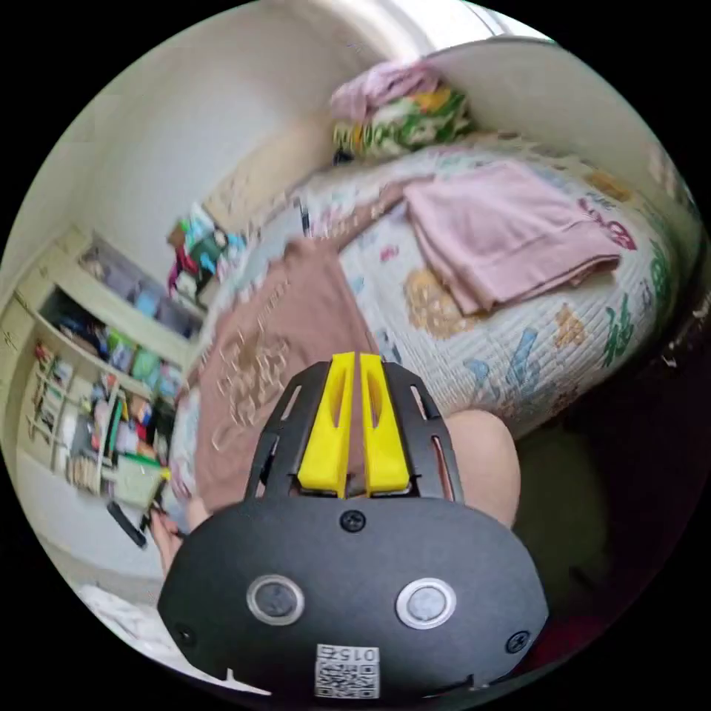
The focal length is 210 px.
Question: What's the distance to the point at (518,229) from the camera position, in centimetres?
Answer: Somewhere near 32.5 centimetres.

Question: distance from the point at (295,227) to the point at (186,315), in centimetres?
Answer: About 362.2 centimetres.

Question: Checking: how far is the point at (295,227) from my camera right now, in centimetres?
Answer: That's 117.7 centimetres.

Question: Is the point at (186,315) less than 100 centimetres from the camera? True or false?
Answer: false

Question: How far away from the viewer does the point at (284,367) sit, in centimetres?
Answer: 56.2 centimetres or so.

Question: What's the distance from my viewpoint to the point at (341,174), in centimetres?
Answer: Estimated at 147.3 centimetres.

